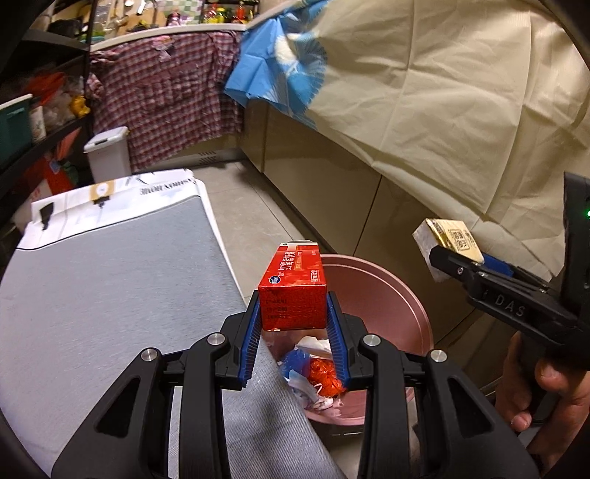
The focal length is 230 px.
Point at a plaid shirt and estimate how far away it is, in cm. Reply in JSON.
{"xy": [165, 91], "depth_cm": 78.5}
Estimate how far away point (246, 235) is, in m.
0.803
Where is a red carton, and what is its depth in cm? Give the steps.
Position in the image: (293, 291)
Endpoints: (257, 287), (326, 284)
Size in the image = sqrt((326 - 257)**2 + (287 - 284)**2) = 69 px
Real size ~ 3.3 cm
Distance = focal length * real size / size in the image = 230 * 3.3 / 69 = 11.0 cm
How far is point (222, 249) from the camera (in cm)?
28.5
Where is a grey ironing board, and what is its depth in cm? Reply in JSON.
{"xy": [110, 280], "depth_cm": 21.3}
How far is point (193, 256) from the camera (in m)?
0.257
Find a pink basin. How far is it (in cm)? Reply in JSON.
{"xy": [391, 294], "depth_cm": 33.6}
